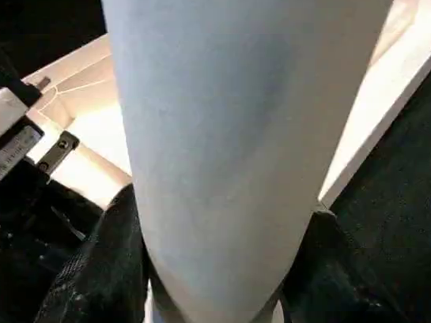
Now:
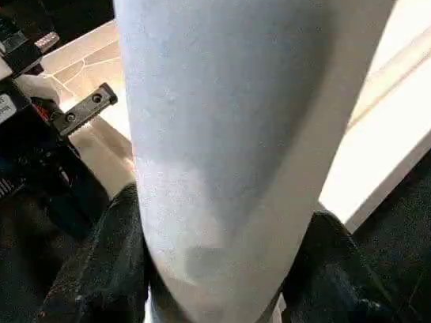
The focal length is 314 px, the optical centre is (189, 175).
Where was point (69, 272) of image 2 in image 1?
on the gripper
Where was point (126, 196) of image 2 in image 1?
on the gripper
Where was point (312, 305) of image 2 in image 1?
on the gripper
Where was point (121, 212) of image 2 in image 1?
on the gripper
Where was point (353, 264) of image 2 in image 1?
on the gripper
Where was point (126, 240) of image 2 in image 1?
on the gripper
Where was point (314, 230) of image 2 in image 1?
on the gripper
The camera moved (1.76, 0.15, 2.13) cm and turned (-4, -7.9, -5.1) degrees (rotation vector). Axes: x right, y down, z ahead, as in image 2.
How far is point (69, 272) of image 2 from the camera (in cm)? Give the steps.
Same point in image 1: it moves with the camera, so can't triangulate
Estimated depth ≈ 6.7 cm
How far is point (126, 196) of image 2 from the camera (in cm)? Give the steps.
Same point in image 1: it moves with the camera, so can't triangulate
Estimated depth ≈ 9.0 cm
